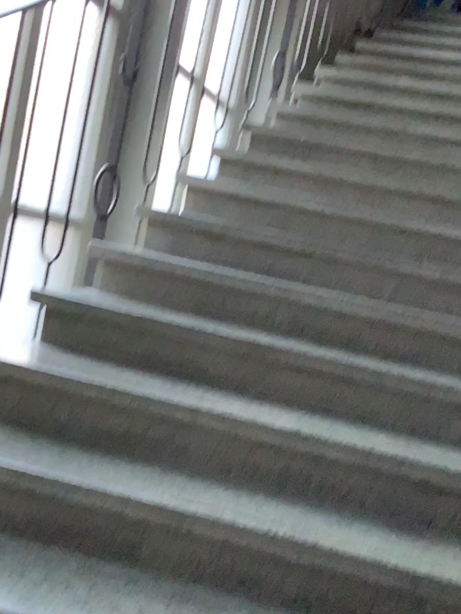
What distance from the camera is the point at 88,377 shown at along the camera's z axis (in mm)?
2171

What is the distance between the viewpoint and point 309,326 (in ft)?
8.49

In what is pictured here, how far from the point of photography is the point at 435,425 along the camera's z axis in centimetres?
224

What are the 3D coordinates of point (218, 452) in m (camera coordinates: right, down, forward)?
(-0.03, 0.36, 2.05)

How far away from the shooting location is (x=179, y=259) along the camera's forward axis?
2849 mm

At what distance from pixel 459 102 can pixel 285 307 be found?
2.26 metres

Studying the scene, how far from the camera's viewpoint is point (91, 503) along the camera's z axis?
70.0 inches

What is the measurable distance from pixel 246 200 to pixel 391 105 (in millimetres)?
1356

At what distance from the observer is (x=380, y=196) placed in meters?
3.44

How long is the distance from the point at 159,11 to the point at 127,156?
1.79 feet

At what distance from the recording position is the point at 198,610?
1.64 metres

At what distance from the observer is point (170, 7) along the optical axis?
317 cm

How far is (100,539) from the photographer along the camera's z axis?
1.80 meters

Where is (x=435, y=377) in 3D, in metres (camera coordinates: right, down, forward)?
(0.58, 0.20, 2.34)

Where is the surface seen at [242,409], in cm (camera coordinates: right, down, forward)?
(3, 26, 212)

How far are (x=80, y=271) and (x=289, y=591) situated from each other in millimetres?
1430
